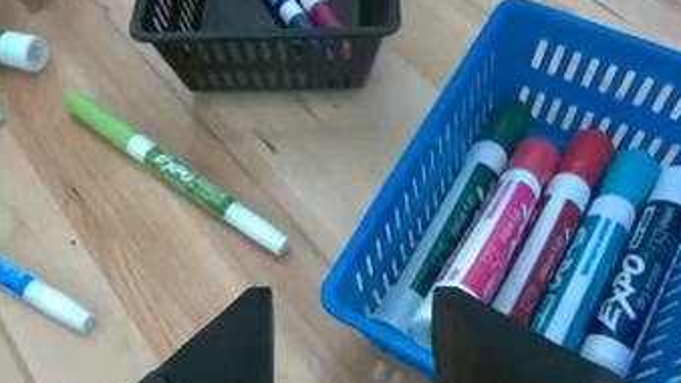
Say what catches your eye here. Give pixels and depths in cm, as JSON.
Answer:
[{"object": "blue tray", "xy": [589, 212], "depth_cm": 26.4}]

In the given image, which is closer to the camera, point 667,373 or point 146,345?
point 667,373

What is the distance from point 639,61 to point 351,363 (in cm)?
15.9

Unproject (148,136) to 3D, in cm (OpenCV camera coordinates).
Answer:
(-9.2, -2.6, 30.7)

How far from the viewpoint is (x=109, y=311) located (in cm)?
26.1

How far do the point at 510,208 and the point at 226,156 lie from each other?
0.130 m

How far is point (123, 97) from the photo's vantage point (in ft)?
1.047

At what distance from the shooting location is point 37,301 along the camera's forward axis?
0.256 meters

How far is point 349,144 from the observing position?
302 millimetres

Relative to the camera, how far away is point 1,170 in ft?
0.979

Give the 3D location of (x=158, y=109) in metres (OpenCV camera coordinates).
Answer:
(-0.090, -0.040, 0.315)

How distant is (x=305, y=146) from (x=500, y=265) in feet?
0.362

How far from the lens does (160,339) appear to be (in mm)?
255

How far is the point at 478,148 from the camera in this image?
0.273 metres

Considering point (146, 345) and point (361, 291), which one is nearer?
point (361, 291)

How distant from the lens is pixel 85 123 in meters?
0.311

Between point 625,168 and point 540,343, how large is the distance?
210 millimetres

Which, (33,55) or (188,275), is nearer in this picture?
(188,275)
